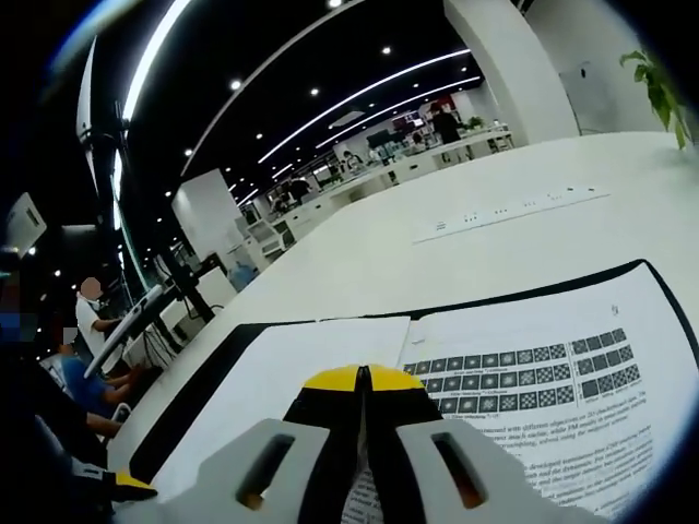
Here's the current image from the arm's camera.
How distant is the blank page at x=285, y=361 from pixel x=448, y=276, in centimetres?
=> My estimate is 16.1 centimetres.
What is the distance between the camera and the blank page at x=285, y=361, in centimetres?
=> The blank page at x=285, y=361 sits about 18.2 centimetres away.
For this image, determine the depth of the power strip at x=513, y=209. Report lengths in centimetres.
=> That's 23.8 centimetres.
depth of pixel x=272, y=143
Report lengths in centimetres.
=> 474.7 centimetres, roughly.
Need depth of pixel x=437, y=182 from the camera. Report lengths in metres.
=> It's about 0.571 metres away.
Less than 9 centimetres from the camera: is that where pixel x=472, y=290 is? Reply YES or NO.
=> NO
